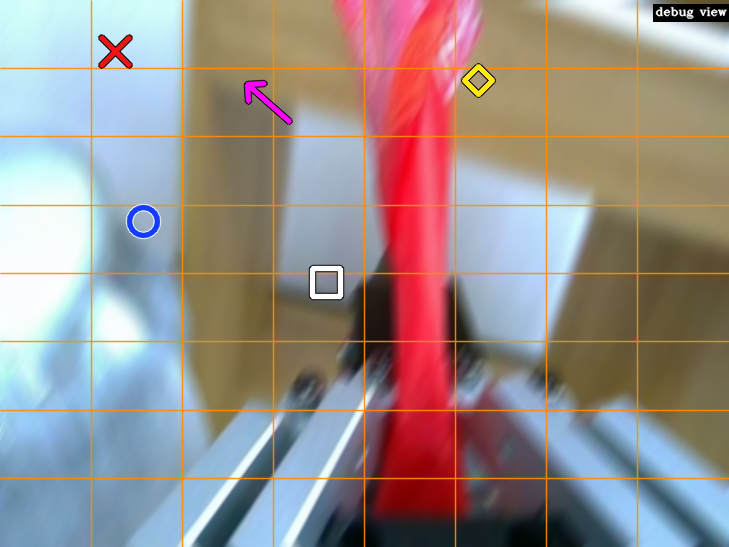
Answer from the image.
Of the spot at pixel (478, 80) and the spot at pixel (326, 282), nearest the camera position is the spot at pixel (478, 80).
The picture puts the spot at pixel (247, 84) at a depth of twenty-six centimetres.
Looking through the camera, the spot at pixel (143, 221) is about seventy-nine centimetres away.
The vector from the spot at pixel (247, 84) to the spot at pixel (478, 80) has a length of sixteen centimetres.
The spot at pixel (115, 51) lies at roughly seventy centimetres from the camera.
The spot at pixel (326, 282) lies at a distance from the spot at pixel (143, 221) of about forty-one centimetres.
